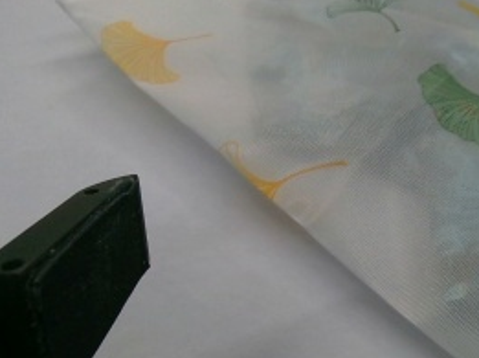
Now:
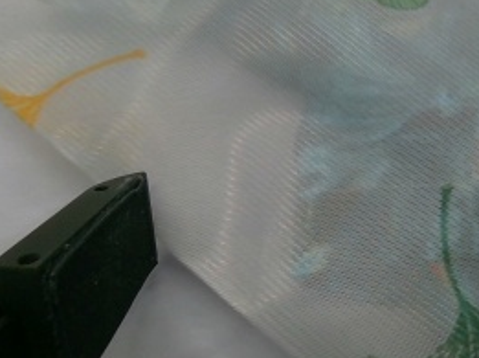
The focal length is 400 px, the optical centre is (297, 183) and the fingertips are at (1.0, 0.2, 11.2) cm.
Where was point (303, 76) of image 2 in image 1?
[434, 185]
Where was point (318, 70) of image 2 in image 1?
[443, 182]
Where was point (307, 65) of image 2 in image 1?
[435, 179]
